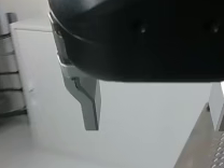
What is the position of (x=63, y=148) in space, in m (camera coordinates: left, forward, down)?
(0.266, 1.780, 0.349)

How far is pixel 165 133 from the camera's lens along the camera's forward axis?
143.6 centimetres

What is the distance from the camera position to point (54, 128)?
1.748m

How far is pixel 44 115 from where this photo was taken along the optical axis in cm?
173.8

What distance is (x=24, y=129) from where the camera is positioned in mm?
2091

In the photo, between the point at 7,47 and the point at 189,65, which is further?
the point at 7,47

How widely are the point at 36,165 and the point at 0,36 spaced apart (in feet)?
2.470

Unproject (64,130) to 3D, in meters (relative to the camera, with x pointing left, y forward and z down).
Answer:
(0.251, 1.724, 0.246)

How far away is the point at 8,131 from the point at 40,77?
617mm

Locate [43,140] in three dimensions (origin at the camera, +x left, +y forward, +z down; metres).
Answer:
(0.377, 1.821, 0.313)

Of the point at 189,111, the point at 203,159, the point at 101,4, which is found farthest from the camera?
the point at 189,111

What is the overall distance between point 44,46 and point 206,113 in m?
1.005

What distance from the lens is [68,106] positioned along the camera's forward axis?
1.640 m

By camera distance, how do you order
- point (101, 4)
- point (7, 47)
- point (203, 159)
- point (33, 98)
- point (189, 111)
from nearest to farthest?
point (101, 4)
point (203, 159)
point (189, 111)
point (33, 98)
point (7, 47)

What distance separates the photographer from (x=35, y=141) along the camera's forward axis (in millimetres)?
1857

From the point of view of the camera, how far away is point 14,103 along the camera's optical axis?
2.108 metres

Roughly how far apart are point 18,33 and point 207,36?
1.601 meters

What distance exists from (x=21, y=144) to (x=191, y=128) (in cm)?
104.0

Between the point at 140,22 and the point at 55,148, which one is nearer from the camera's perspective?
the point at 140,22

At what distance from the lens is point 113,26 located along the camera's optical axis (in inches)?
3.26

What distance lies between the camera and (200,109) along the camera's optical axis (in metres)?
1.314

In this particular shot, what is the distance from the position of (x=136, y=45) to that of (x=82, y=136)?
162.6 centimetres

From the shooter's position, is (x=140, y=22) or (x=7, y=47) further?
(x=7, y=47)
